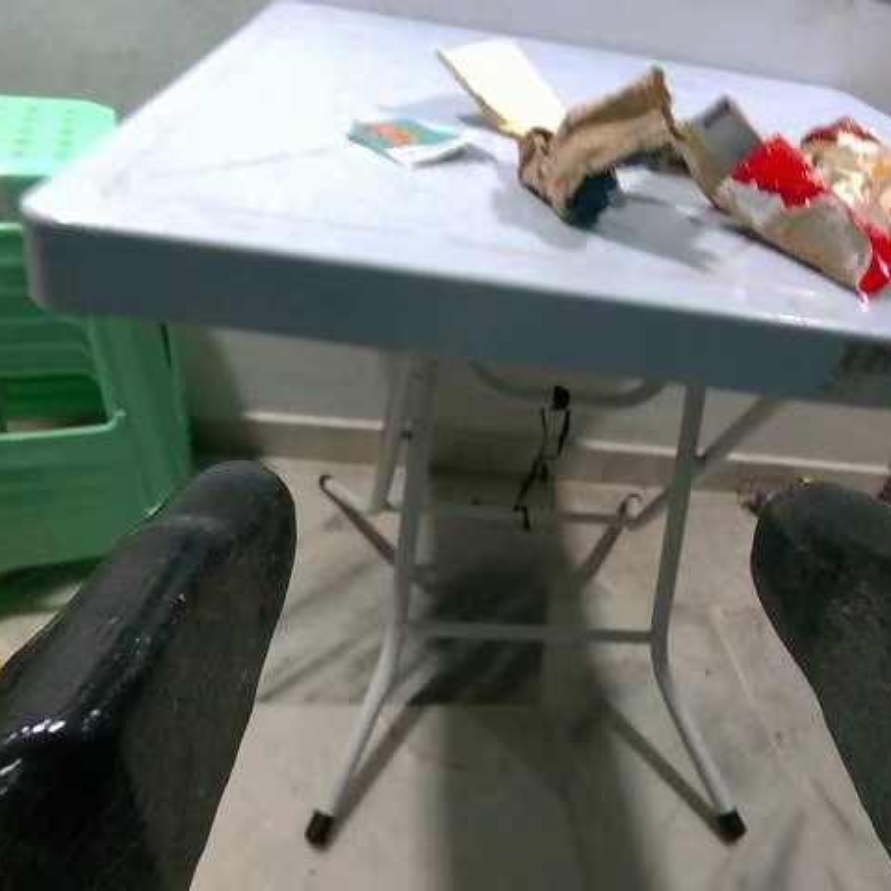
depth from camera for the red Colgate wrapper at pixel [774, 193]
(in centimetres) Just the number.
43.6

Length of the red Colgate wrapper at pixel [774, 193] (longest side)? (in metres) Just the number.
0.113

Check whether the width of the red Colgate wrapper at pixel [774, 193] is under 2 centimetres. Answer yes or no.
no

